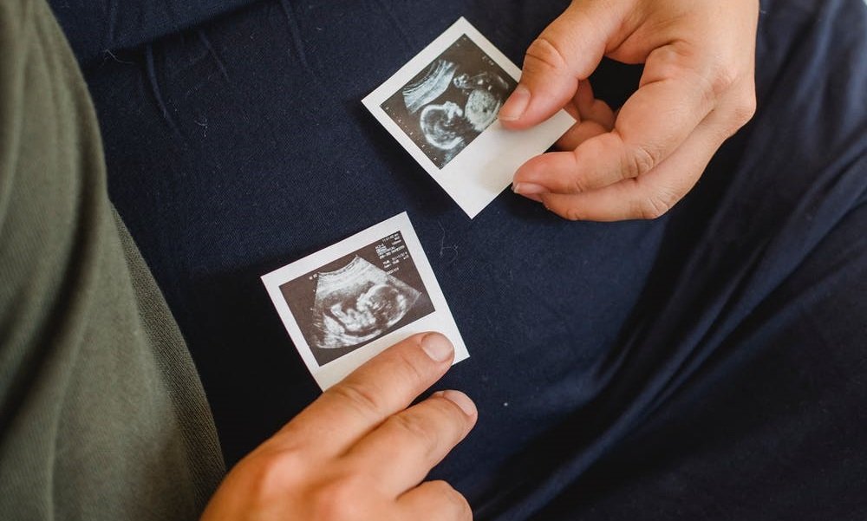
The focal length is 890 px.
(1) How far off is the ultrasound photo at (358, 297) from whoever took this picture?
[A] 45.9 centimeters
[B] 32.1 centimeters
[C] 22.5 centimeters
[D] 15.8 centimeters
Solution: [B] 32.1 centimeters
